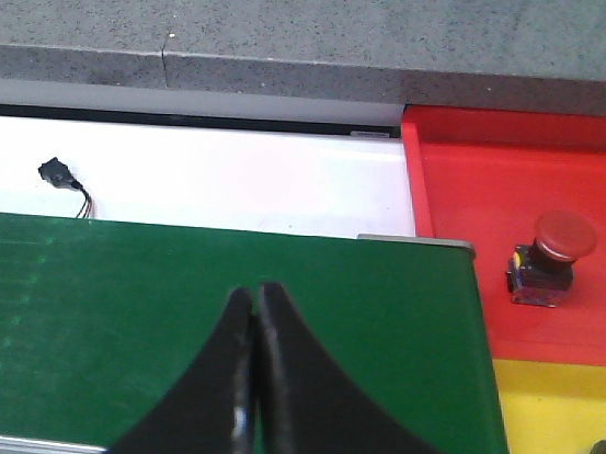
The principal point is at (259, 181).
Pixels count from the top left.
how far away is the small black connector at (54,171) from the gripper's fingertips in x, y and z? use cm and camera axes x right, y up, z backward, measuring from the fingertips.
[-18.8, 4.1, -37.5]
